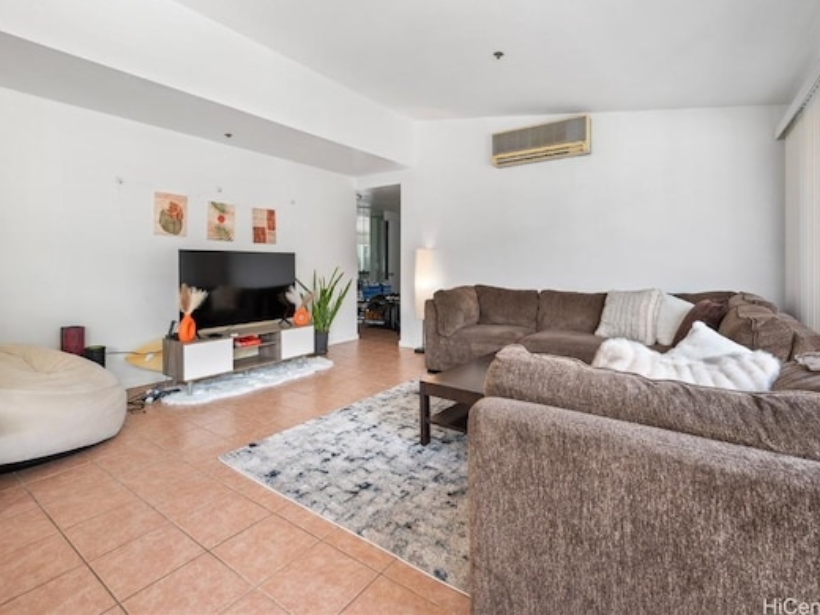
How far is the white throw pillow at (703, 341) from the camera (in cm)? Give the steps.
Edges: (678, 342), (751, 351)
Actual size ~ 34.4 cm
Apparent size = sqrt((751 - 678)**2 + (351 - 342)**2) = 74 px
Focal length ~ 400 px
Distance from the camera = focal length * actual size / apparent size = 400 * 34.4 / 74 = 185.9 cm
